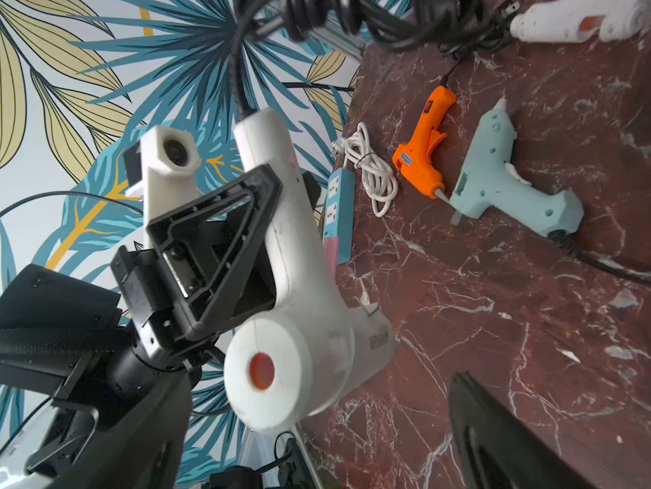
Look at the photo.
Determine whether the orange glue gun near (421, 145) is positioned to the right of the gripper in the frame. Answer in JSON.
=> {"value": true}
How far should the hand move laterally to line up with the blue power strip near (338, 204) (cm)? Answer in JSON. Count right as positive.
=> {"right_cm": 3.4}
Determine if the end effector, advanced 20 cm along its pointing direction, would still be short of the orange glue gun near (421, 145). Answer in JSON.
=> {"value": true}
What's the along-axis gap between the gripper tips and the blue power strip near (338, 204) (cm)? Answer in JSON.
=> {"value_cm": 41.2}
